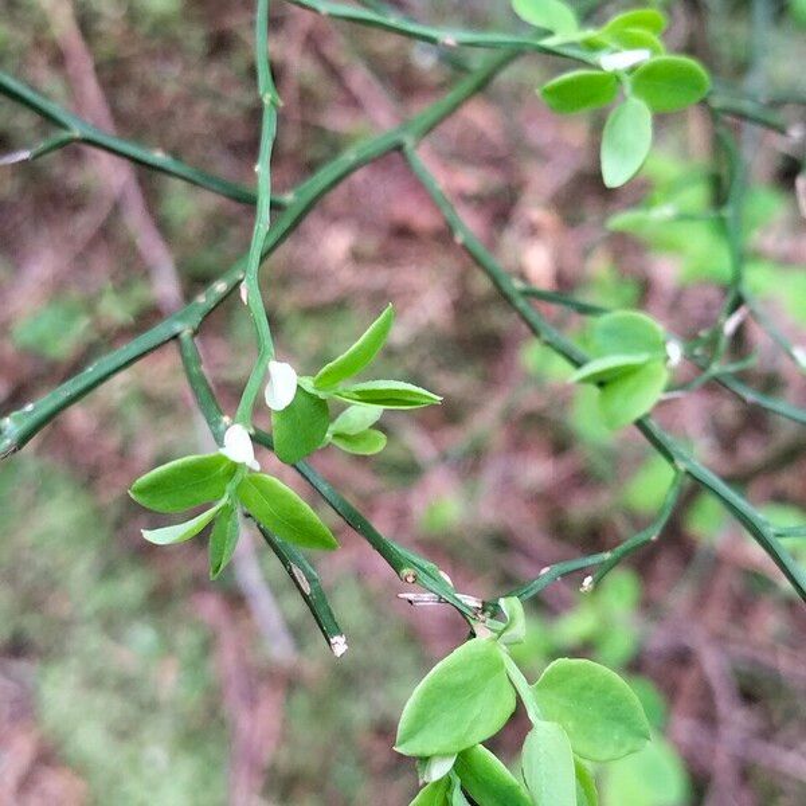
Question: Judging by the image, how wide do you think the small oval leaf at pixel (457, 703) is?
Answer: 1.1 cm.

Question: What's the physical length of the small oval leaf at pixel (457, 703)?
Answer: 1.8 cm.

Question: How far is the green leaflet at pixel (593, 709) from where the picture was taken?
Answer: 17.3 cm.

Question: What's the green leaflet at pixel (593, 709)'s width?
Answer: 1.1 cm.

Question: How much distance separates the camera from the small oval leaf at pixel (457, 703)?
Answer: 16.7 cm.

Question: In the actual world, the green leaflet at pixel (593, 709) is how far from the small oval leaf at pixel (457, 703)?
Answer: 1.9 cm.

